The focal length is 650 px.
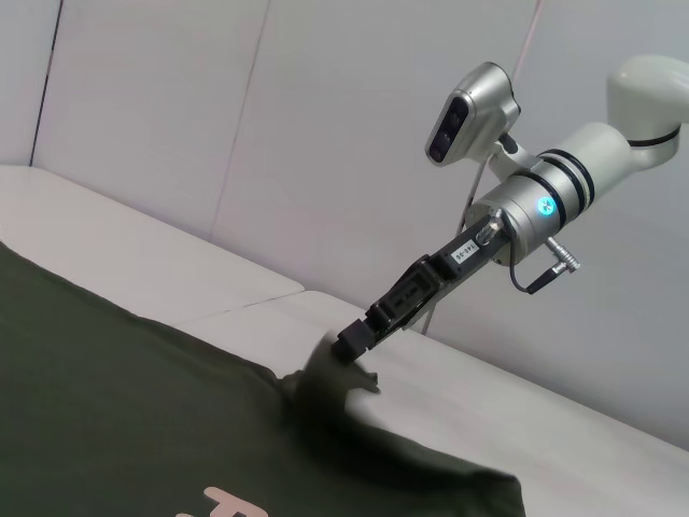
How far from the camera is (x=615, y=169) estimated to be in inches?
22.39

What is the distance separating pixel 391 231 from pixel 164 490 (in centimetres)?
55.1

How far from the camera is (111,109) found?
3.468ft

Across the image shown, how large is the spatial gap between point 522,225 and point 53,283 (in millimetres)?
464

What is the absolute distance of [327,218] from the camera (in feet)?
3.070

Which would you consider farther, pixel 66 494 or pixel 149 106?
pixel 149 106

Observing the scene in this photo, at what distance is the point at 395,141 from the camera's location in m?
0.880

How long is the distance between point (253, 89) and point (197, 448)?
619 mm

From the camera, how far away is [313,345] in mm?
740

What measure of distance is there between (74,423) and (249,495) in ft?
0.430

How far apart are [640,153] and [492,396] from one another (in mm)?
317

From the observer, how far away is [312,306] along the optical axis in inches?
34.34

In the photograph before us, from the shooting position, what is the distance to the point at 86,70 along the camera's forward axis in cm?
106.4

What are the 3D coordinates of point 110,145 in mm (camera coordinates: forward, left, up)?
(1068, 366, 189)

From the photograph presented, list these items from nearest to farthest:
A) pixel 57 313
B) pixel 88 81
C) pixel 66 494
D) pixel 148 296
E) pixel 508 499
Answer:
pixel 66 494 → pixel 508 499 → pixel 57 313 → pixel 148 296 → pixel 88 81

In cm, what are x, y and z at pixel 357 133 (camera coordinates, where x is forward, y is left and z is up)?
(89.9, -2.9, 17.8)

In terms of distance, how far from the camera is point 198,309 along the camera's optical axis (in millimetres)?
737

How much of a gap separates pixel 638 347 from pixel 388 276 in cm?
32.5

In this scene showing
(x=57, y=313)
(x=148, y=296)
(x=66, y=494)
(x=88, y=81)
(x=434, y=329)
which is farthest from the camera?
(x=88, y=81)

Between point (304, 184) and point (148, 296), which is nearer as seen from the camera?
point (148, 296)

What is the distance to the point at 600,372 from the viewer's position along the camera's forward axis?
0.821 meters

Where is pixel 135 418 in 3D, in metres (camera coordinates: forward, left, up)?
(0.483, 0.147, -0.114)
